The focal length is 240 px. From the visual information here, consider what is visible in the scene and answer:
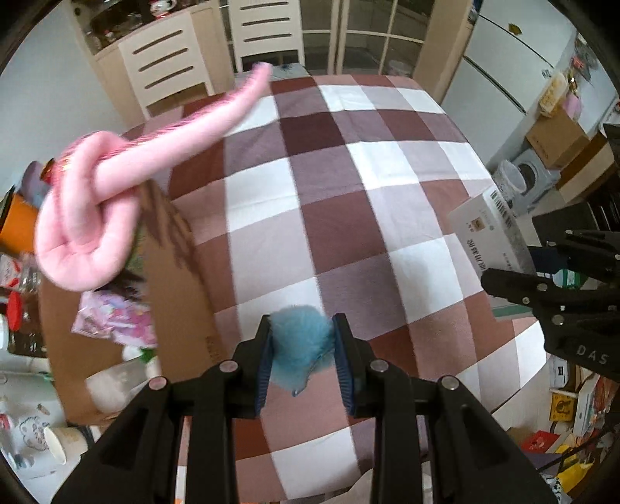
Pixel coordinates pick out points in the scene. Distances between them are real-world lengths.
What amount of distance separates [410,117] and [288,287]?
425mm

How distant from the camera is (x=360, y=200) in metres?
0.33

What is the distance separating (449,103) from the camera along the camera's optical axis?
3.681 ft

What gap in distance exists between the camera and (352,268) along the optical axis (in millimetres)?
301

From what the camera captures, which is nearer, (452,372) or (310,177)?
(452,372)

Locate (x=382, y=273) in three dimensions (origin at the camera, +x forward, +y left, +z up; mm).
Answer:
(298, -102, -18)

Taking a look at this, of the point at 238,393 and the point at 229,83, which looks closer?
the point at 238,393

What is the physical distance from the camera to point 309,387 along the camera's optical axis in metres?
0.26

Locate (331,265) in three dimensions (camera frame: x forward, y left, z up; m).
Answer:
(0.302, -0.035, -0.007)

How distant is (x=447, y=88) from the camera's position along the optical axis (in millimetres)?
1103

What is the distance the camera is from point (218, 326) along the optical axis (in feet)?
0.90

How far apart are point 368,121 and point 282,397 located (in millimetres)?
472

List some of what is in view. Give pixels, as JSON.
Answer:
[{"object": "cardboard box", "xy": [182, 279]}]

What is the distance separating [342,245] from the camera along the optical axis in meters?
0.31

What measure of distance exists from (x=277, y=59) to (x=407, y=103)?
101.5 cm

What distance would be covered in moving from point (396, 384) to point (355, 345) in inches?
1.16

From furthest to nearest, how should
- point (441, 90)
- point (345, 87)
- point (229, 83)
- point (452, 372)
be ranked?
point (441, 90), point (229, 83), point (345, 87), point (452, 372)

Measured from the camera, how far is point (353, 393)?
77 millimetres
